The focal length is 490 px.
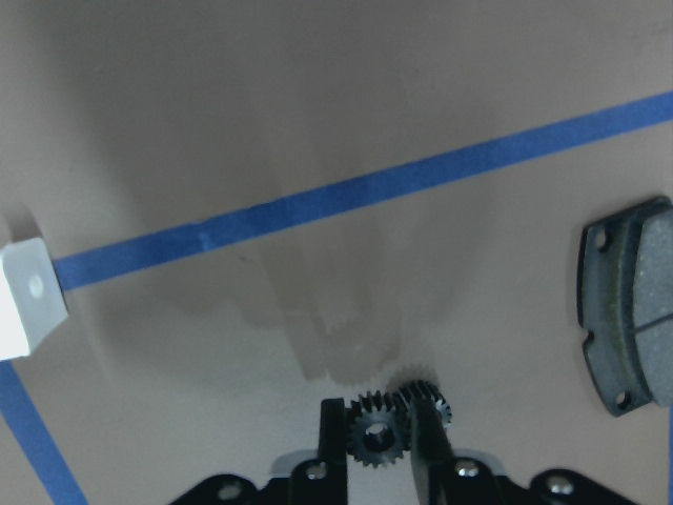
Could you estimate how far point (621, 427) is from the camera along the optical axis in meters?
0.213

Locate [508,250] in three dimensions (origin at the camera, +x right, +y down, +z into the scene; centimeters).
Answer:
(6.0, -0.1, 17.4)

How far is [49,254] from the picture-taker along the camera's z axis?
141 millimetres

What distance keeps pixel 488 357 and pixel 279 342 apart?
80mm

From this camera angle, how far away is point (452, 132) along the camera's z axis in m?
0.156

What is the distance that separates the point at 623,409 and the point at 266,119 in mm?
185

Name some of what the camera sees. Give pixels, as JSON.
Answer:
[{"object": "gear", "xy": [378, 429]}]

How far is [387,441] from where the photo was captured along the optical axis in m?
0.147

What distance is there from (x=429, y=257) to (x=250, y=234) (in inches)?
2.41

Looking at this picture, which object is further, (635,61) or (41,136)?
(635,61)

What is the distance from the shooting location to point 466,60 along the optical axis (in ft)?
0.492

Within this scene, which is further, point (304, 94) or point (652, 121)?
point (652, 121)

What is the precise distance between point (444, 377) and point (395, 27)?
0.122 m

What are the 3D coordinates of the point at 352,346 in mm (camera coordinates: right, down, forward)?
(5, 32, 172)

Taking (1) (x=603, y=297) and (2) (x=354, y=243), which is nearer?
(2) (x=354, y=243)

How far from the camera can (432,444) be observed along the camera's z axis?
0.421ft

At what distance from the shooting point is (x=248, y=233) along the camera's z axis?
0.498ft

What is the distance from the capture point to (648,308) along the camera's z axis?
0.599ft
